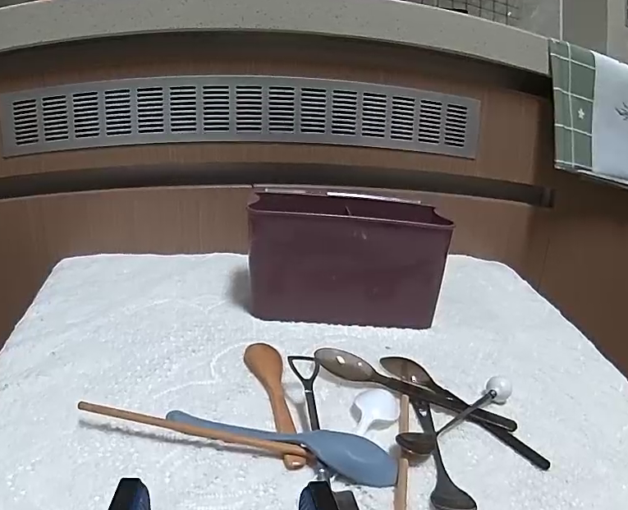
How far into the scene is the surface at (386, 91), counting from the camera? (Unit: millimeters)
Around 602 millimeters.
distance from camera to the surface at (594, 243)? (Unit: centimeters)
Somewhere near 73.8 centimeters.
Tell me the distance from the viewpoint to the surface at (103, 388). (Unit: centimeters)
I'd say 34.1 centimeters.
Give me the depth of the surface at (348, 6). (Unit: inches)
The camera is 21.1 inches from the surface at (348, 6).
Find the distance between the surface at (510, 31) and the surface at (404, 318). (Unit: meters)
0.409 meters or so.
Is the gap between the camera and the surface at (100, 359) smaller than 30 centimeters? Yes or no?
no
